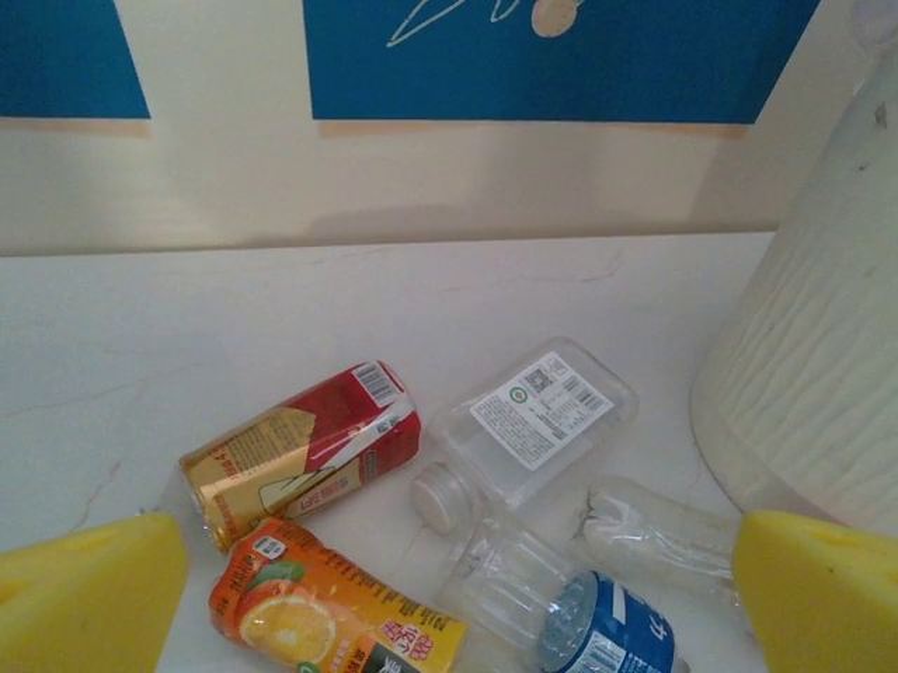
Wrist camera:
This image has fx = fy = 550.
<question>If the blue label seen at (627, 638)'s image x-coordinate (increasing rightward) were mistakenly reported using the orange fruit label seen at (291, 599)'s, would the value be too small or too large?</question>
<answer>too small</answer>
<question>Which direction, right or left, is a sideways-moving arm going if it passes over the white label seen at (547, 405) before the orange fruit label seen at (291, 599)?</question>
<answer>left</answer>
